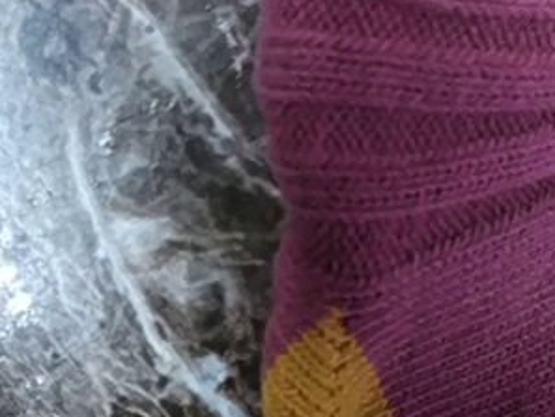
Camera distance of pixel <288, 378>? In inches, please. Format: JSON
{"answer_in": 2.8}

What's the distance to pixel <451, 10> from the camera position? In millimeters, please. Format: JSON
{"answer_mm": 62}

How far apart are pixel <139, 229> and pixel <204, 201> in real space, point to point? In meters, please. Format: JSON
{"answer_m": 0.009}

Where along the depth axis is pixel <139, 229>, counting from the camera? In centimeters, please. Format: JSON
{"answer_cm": 8.0}

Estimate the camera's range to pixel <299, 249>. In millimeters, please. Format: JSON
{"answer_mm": 70}

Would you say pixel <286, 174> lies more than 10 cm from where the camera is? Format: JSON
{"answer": false}

